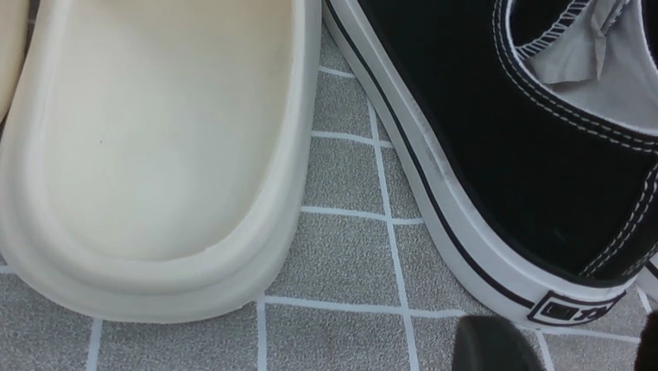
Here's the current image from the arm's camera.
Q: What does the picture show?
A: A close view of a cream slipper and a black canvas sneaker with a white sole on grey fabric with white grid lines, with dark gripper tips at the bottom right.
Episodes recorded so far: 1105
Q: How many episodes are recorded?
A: 1105 episodes
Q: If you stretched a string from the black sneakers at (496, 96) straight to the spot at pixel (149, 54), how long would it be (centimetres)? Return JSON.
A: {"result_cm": 14.1}
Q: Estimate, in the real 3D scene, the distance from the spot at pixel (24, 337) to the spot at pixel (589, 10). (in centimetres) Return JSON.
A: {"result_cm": 23.1}
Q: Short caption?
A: Shoes on a grey grid surface
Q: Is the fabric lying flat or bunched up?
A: The grey checked fabric is lying mostly flat.
